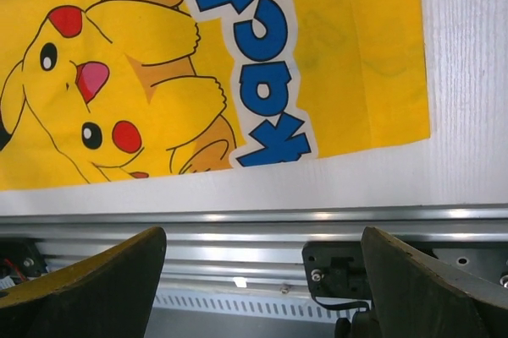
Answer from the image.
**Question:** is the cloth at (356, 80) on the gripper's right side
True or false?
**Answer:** true

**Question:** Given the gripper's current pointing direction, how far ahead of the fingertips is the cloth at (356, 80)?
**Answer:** about 14.8 cm

